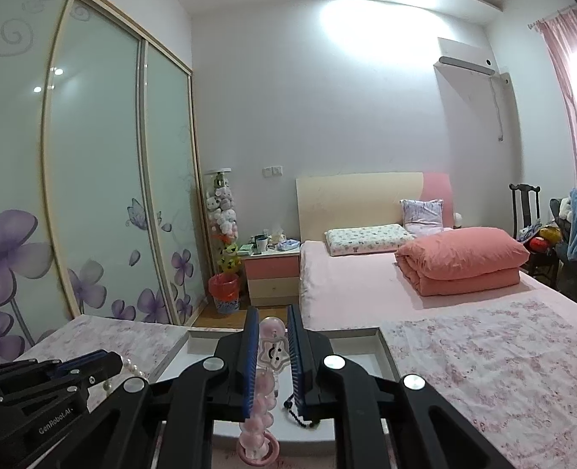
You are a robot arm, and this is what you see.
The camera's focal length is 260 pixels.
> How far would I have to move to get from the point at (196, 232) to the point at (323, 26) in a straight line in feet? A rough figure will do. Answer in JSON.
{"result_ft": 8}
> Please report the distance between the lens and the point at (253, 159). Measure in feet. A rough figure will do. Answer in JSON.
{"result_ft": 7}
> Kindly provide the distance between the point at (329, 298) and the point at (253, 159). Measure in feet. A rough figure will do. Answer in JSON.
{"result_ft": 5}
